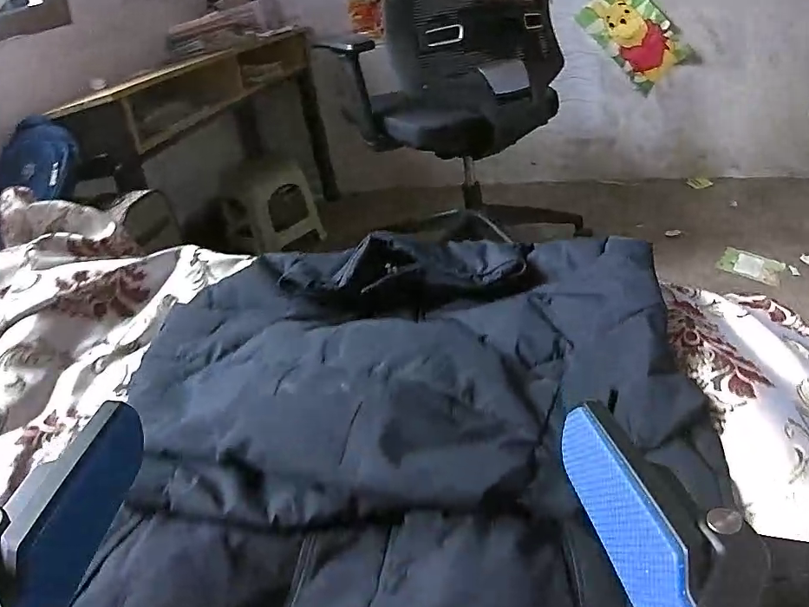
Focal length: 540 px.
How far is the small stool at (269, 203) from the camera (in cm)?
189.6
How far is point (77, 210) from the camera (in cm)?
86.5
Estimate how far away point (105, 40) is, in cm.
142.3
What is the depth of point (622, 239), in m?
0.518
